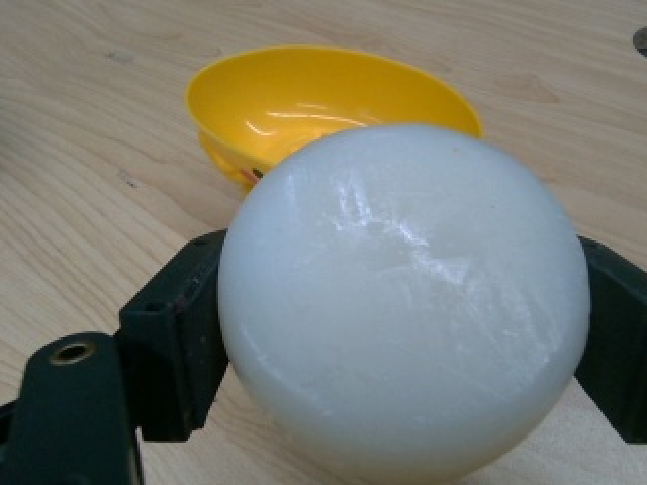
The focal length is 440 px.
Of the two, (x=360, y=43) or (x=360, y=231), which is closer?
(x=360, y=231)

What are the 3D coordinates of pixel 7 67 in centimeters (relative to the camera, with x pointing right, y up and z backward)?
(-22.4, 12.5, -32.7)

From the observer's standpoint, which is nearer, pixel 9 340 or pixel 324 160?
pixel 324 160

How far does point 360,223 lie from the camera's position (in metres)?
0.072

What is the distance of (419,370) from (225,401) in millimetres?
125

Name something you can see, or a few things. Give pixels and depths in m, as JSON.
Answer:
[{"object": "shallow yellow plastic bowl", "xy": [320, 100], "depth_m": 0.207}]

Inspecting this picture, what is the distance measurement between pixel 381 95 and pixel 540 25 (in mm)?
179

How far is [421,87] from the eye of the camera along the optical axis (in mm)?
182

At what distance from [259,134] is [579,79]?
0.197m

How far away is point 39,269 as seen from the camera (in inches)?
8.55

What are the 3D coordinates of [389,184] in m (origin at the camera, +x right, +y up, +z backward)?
(0.011, 0.010, -0.074)

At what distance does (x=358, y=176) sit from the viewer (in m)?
0.075

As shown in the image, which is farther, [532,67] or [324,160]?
[532,67]

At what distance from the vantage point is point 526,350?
0.212 ft

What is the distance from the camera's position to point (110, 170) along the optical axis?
0.252m

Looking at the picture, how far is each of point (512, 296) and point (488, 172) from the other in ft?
0.074

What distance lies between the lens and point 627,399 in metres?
0.070

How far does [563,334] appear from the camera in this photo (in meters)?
0.066
